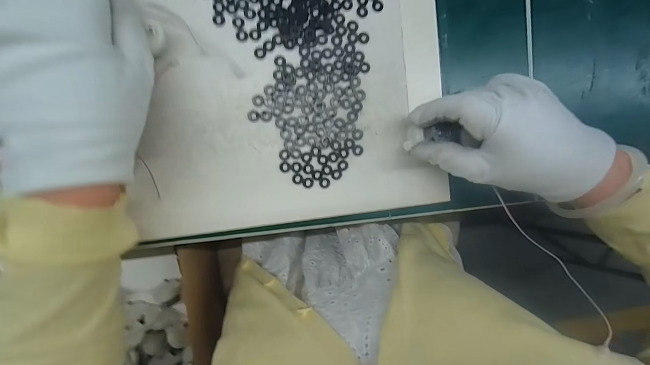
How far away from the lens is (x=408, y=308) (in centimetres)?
21.1

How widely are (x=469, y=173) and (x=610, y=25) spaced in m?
0.232

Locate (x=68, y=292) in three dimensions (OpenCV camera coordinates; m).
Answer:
(-0.161, 0.069, 0.181)

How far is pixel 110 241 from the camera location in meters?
0.198

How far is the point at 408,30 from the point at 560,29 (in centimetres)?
15.6

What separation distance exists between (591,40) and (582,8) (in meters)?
0.033

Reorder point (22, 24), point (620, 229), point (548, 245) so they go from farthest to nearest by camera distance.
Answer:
point (548, 245), point (620, 229), point (22, 24)

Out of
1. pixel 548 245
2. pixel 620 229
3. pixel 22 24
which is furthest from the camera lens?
pixel 548 245

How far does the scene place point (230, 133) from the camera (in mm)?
257

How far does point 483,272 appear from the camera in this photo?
1.670 feet

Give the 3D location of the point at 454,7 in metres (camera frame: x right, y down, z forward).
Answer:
(0.124, -0.168, 0.275)

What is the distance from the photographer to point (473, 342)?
18.4 cm

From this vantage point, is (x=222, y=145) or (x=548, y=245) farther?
(x=548, y=245)

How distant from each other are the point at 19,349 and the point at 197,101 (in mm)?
202

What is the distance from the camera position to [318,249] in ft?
1.140

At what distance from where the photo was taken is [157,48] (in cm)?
22.4

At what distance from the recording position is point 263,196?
0.262 m

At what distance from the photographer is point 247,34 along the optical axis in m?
0.253

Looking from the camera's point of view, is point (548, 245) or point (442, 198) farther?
point (548, 245)

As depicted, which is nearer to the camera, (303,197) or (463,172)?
(463,172)

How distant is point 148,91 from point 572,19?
1.285 ft

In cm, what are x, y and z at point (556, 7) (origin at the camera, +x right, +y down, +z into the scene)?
(22.8, -17.3, 28.4)

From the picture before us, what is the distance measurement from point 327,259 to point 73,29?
0.279 meters
